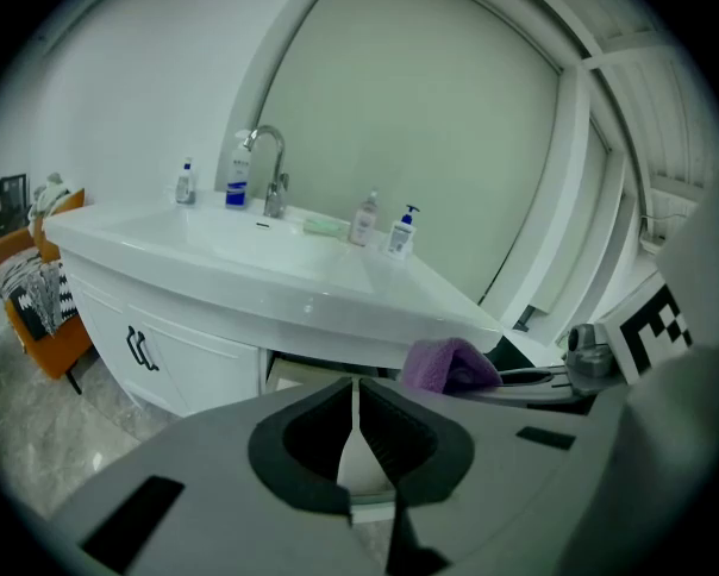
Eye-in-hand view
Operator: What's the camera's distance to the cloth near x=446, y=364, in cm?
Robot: Along the camera's viewing axis, the cloth near x=446, y=364 is 10.2 centimeters out.
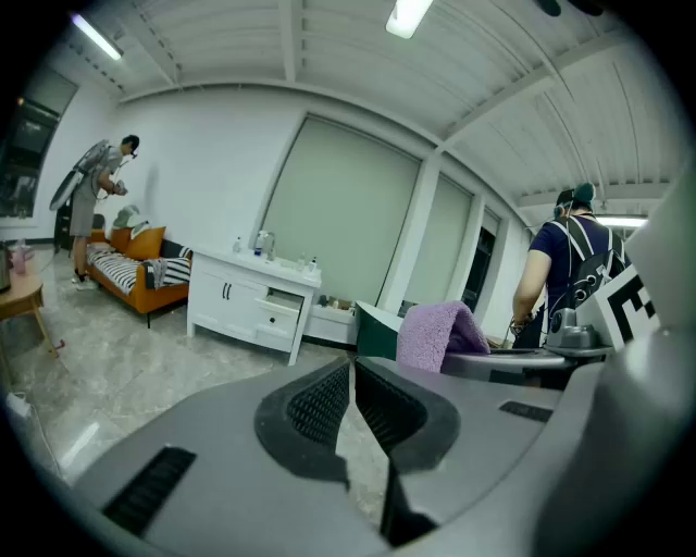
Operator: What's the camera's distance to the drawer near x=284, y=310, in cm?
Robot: Along the camera's viewing axis, the drawer near x=284, y=310 is 95.8 centimeters out.
